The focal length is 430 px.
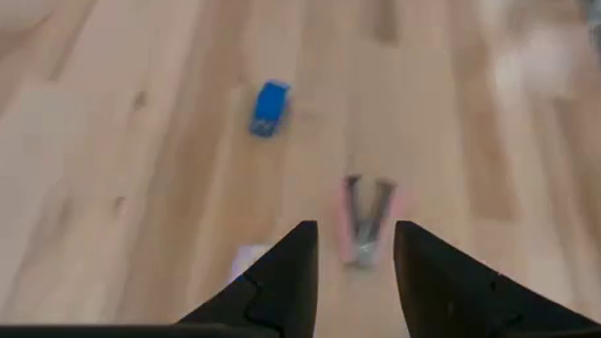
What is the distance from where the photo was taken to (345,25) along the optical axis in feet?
1.204

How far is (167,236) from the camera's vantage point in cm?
25.2

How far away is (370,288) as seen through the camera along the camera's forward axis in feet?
0.859

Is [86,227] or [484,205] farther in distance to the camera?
[484,205]

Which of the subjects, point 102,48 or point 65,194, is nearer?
point 65,194

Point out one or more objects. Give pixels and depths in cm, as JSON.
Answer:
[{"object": "small blue stapler", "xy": [268, 107], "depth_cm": 28.4}, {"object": "pink stapler remover", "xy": [366, 240], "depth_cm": 26.4}, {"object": "wooden table", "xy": [132, 120], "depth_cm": 28.2}]

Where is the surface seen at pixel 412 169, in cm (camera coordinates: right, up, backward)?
(8.2, 0.0, -31.1)

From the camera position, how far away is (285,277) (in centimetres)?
7.3

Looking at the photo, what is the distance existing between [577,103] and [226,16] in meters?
0.328

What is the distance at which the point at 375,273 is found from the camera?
26.7cm

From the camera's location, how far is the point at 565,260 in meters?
0.301

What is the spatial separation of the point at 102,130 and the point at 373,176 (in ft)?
0.592

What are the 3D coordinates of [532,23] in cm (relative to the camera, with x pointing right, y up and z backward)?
(24.2, 15.2, -43.1)

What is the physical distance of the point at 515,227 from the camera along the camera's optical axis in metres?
0.306

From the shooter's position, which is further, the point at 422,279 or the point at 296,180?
the point at 296,180

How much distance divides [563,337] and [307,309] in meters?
0.044

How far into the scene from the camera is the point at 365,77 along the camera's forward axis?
0.344 m

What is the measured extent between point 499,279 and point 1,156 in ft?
0.906
